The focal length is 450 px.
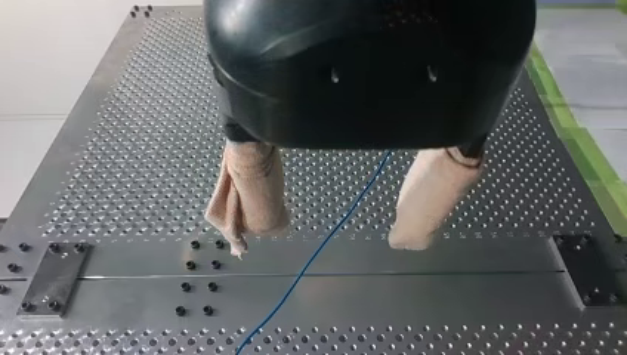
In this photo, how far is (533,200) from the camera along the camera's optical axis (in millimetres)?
621

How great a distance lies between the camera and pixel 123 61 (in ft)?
2.83

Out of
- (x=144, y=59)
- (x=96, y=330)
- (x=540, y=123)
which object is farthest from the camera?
(x=144, y=59)

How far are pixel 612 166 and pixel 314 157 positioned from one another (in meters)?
0.44

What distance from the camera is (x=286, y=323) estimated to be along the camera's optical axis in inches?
19.55

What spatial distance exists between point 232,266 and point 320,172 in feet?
0.63

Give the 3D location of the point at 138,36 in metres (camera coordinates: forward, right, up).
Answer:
(0.927, -0.370, 0.319)

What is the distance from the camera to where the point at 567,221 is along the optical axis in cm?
59.4

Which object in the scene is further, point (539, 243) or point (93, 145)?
point (93, 145)

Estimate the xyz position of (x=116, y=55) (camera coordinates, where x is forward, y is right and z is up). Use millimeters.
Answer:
(877, -394, 264)

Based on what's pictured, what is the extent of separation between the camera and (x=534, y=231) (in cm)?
58.3

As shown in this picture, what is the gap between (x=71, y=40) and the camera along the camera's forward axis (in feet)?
3.65

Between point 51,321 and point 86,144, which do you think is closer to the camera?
point 51,321

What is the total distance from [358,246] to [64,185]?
429 millimetres

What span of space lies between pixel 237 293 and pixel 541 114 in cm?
57.5

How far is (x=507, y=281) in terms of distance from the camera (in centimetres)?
53.2

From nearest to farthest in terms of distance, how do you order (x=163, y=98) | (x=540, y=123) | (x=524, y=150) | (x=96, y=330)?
1. (x=96, y=330)
2. (x=524, y=150)
3. (x=540, y=123)
4. (x=163, y=98)

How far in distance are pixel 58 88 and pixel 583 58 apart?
3.541ft

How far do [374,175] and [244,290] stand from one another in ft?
0.83

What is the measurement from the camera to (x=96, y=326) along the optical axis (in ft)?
1.62

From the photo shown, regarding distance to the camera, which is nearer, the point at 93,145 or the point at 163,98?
the point at 93,145

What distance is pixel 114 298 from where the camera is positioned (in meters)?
0.52

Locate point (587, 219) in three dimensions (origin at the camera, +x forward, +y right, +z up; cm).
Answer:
(59.6, 35.6, -3.7)
